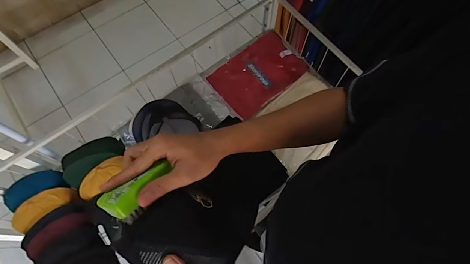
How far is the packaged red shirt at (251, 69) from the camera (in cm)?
115.7
